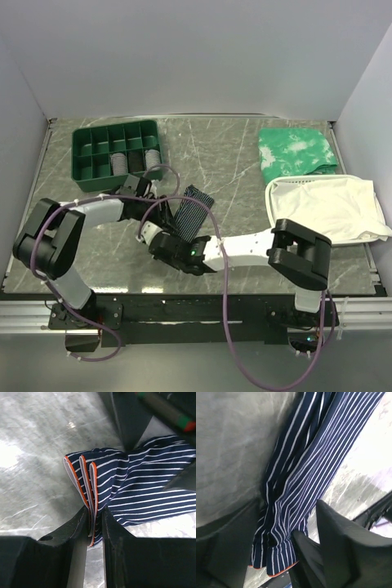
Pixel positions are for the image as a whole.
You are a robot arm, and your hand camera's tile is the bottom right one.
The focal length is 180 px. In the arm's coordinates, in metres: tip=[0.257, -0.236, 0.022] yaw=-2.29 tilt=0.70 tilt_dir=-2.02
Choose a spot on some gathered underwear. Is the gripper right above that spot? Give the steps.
Gathered underwear: pixel (330, 441)
Spot straight below the gripper: (283, 499)
Error right in the picture ≈ 0.046 m
Error up in the picture ≈ 0.043 m
Picture right, in the arm's axes = (cos(yaw), sin(yaw)) = (cos(-2.29), sin(-2.29)) = (-0.659, -0.752)
Picture up, in the arm's axes = (-sin(yaw), cos(yaw)) = (0.752, -0.659)
Move = error right · picture right + error up · picture up = 0.046 · (-0.659, -0.752) + 0.043 · (0.752, -0.659) = (0.002, -0.063) m
Target = tip + move = (0.257, -0.236) + (0.002, -0.063) = (0.259, -0.299) m
Distance to move = √(0.002² + (-0.063)²) = 0.063 m
Lined up (within 0.02 m)? 0.063 ≥ 0.02, so no
